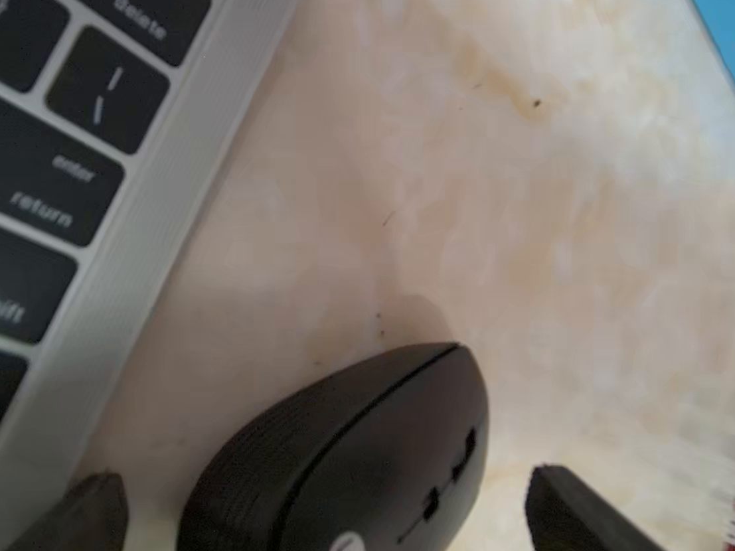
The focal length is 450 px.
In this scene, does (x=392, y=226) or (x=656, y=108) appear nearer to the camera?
(x=392, y=226)

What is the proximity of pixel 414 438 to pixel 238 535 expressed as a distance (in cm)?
4.7

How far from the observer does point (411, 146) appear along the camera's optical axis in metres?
0.14

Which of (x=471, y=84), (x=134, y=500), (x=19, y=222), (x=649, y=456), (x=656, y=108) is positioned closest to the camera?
(x=19, y=222)

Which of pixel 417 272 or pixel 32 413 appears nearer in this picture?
pixel 32 413

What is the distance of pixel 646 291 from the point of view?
0.24m

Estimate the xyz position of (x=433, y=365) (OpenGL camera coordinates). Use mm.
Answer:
(18, -23, -127)

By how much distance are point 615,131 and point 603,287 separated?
0.06 meters

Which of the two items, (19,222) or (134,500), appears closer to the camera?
(19,222)

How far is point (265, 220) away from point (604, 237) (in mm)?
163

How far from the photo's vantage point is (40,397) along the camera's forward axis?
0.08 meters

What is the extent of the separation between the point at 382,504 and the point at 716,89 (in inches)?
10.97

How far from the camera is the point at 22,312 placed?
0.08 metres

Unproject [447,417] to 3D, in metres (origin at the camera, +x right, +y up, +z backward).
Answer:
(0.021, -0.036, -0.128)

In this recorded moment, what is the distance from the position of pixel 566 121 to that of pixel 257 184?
0.437ft

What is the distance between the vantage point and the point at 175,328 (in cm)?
10.3

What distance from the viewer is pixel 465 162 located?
0.15 meters

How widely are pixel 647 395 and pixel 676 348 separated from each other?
3.5 cm

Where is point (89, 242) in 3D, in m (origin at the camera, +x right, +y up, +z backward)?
(-0.055, 0.006, -0.083)

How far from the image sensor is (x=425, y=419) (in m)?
0.12

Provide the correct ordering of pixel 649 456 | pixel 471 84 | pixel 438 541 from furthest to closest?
pixel 649 456
pixel 471 84
pixel 438 541

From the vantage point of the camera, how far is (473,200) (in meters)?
0.16

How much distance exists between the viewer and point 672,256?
0.25m
